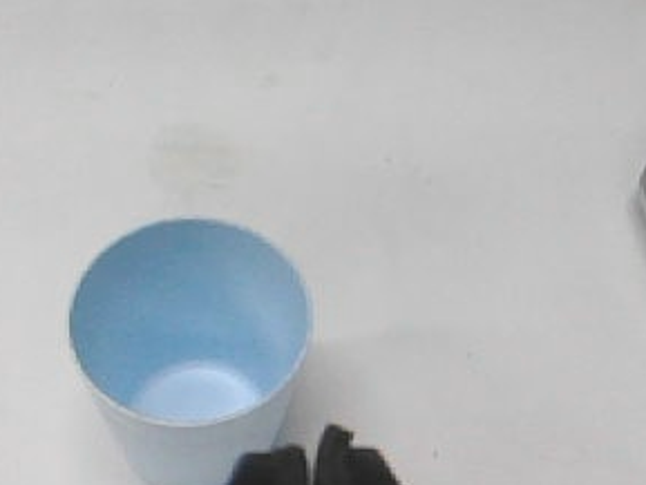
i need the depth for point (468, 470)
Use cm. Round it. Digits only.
40
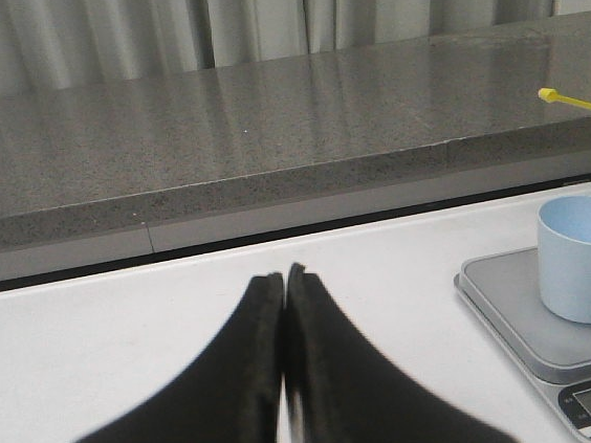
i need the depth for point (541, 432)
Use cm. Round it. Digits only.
39
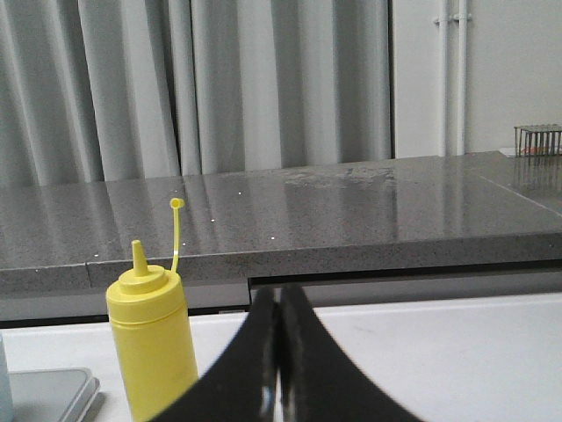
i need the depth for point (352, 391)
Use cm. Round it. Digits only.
7
